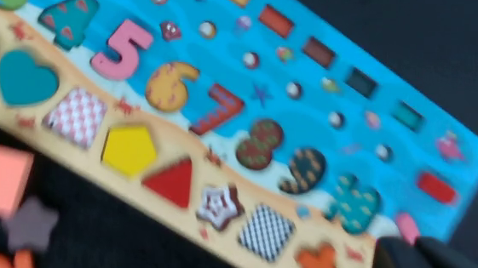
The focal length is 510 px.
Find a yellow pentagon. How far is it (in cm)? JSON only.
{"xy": [129, 151], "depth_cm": 35.7}
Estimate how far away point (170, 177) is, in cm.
36.3
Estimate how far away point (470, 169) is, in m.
0.417
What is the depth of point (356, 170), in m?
0.394
